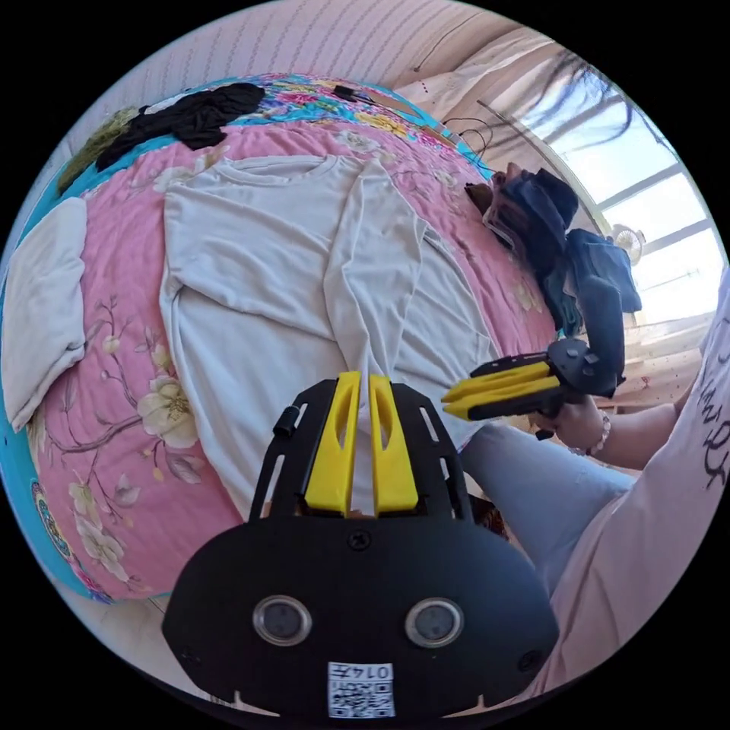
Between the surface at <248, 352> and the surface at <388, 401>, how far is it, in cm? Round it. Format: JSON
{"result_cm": 17}
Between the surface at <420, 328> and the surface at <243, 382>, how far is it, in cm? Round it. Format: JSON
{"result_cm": 23}
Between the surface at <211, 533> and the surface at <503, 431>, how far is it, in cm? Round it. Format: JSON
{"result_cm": 53}
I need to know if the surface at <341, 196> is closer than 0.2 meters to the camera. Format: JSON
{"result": false}
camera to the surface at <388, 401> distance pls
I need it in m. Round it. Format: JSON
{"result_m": 0.10}
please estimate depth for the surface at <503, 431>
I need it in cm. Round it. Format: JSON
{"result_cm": 40}
